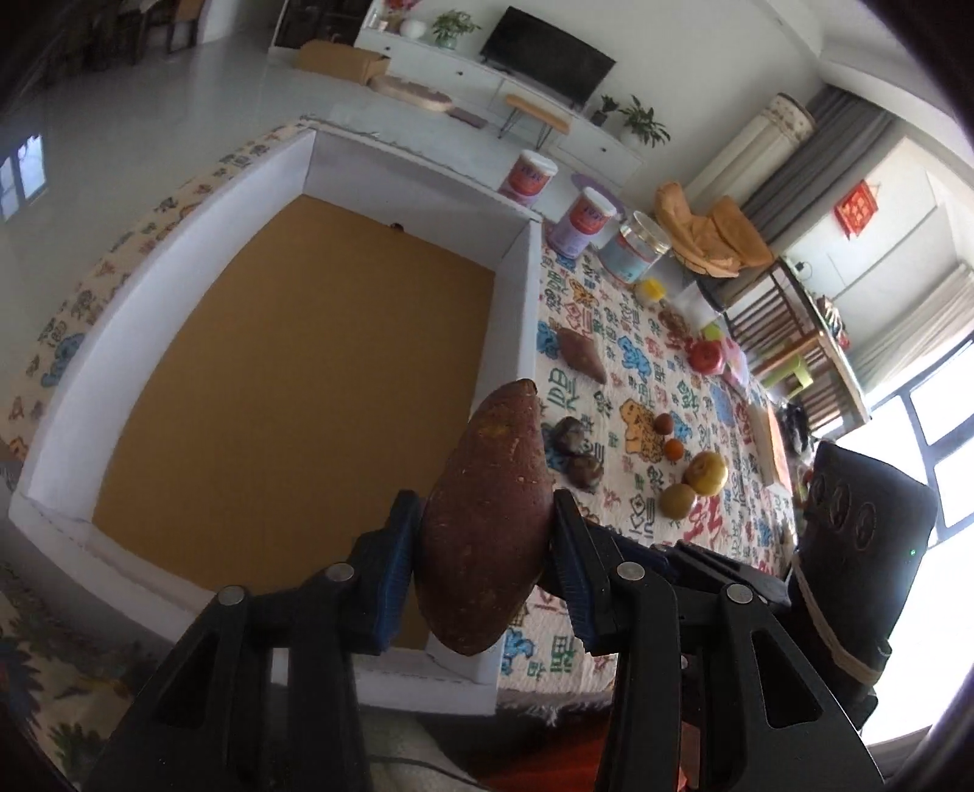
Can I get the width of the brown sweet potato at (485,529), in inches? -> 1.4
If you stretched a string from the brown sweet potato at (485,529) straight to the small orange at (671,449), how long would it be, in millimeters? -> 458
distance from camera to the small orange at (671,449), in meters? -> 0.471
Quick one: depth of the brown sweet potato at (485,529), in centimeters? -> 9.7
